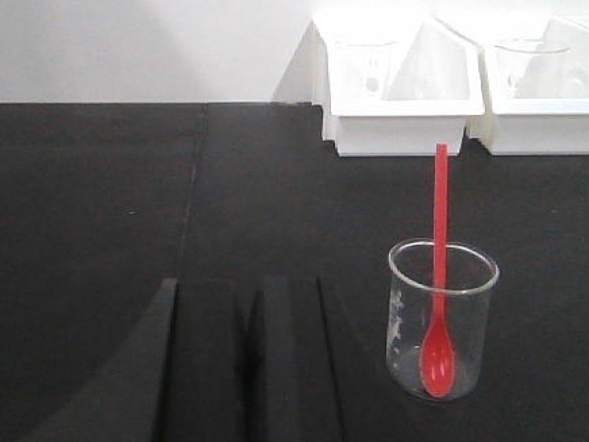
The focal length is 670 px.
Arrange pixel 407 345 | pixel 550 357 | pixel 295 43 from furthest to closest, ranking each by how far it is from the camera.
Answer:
pixel 295 43 → pixel 550 357 → pixel 407 345

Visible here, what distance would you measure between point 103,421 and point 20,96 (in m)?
0.866

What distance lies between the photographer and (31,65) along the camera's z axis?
83.7 centimetres

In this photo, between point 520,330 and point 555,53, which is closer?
point 520,330

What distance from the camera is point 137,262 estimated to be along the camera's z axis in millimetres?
493

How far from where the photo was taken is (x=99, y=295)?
45.3 cm

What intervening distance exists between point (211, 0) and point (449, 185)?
0.392 meters

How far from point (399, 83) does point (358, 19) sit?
0.097m

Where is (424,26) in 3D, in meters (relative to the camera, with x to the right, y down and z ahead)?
(0.163, -0.244, 0.833)

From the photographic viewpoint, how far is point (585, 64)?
76.0 cm

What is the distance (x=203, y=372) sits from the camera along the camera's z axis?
0.096 metres

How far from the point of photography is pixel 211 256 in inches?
19.89

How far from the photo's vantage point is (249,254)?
20.06 inches

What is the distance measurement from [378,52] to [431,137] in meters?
0.189

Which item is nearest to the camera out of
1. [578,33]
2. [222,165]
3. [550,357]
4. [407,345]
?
[407,345]

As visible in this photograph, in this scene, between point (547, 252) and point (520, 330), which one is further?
point (547, 252)

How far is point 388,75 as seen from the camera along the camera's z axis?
2.786ft

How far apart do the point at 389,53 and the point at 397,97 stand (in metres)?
0.057

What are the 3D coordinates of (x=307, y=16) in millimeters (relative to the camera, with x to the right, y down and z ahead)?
(17, -262, 841)

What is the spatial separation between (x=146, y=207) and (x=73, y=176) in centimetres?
10.9

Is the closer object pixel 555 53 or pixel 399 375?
pixel 399 375

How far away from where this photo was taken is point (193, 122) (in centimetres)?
79.3

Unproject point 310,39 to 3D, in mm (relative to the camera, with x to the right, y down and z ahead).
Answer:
(21, -235, 854)
